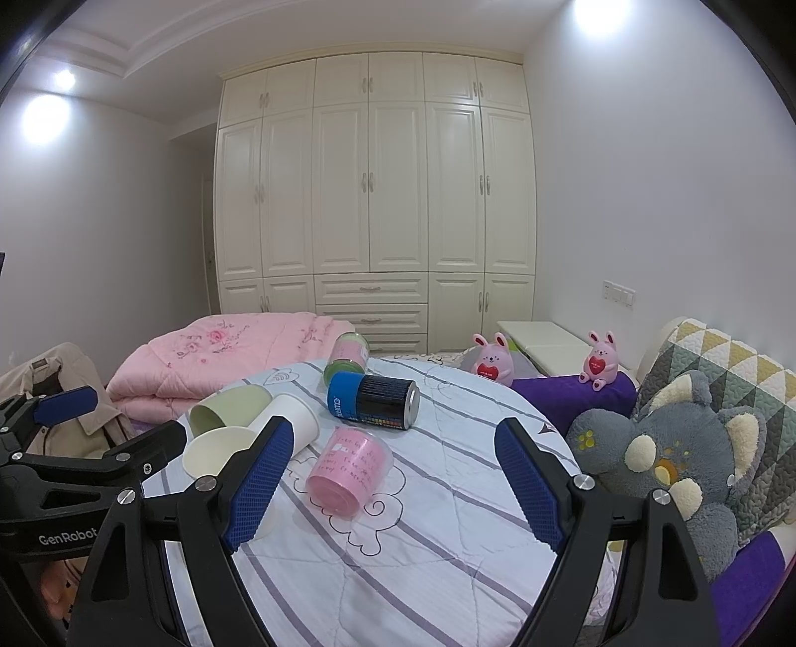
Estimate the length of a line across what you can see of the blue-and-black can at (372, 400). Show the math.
Physical size ≈ 6.2 cm
Endpoints: (369, 423), (376, 376)
Apparent size = √((376 - 369)² + (423 - 376)²) = 48 px
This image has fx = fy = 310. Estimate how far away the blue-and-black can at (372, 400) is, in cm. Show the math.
Depth = focal length × physical size / apparent size = 310 × 6.2 / 48 = 40.0 cm
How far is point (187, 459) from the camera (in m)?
0.190
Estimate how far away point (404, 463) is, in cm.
32.1
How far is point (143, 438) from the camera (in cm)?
9.6
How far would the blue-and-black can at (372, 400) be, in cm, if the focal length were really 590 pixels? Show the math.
Depth = focal length × physical size / apparent size = 590 × 6.2 / 48 = 76.2 cm
